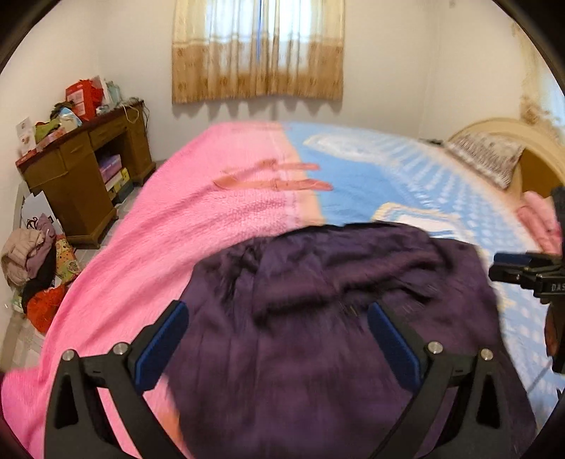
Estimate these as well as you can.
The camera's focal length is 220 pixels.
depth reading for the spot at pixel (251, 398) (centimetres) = 15.2
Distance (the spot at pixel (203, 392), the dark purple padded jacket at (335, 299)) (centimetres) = 17.0
